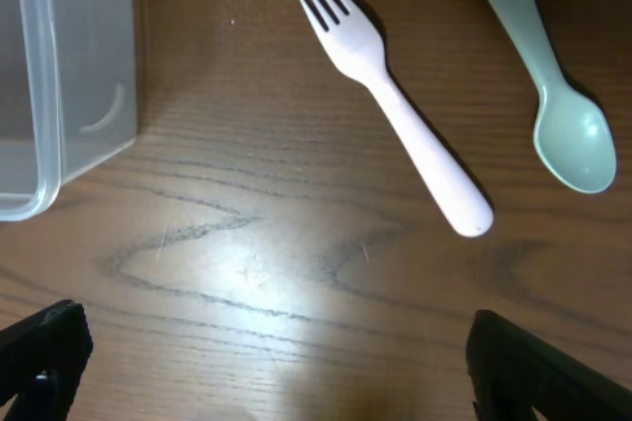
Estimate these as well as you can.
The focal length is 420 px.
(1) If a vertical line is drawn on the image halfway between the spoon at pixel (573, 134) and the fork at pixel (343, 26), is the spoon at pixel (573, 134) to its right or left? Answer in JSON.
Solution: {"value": "right"}
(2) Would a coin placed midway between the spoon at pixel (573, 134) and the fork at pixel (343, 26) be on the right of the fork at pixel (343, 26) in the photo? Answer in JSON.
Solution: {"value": "yes"}
